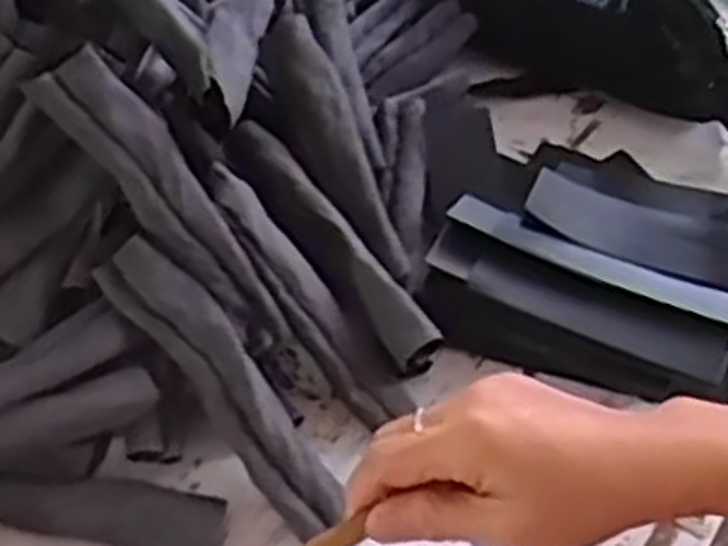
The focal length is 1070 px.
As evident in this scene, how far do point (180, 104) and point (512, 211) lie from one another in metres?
0.215

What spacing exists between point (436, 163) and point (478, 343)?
122mm

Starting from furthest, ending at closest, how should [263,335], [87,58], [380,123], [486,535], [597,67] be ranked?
[597,67] → [380,123] → [263,335] → [87,58] → [486,535]

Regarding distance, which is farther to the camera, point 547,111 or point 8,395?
point 547,111

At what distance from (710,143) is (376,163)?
26.0cm

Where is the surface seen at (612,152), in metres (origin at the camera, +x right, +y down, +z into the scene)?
(0.181, -0.087, 0.764)

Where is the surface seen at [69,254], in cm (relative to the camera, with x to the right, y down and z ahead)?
(-15.5, -1.0, 57.5)

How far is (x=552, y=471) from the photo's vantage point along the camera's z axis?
0.439 meters

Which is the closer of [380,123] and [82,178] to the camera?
[82,178]

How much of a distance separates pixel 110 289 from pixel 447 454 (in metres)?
0.221

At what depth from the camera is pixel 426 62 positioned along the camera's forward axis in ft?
2.435

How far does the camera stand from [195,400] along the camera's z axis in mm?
576

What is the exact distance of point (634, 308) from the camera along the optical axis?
2.007 feet

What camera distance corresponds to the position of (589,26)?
756 mm

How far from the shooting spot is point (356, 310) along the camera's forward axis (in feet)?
2.009

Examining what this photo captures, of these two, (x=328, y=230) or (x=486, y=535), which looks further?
(x=328, y=230)

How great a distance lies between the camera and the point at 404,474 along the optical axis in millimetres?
458

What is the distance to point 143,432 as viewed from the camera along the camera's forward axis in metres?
0.573

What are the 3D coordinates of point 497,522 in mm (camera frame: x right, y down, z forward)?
(56, 103, 448)

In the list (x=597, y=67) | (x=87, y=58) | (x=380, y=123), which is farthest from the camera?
(x=597, y=67)

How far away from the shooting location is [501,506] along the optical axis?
1.465 feet

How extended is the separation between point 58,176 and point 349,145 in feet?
0.575

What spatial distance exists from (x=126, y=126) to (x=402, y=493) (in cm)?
23.3
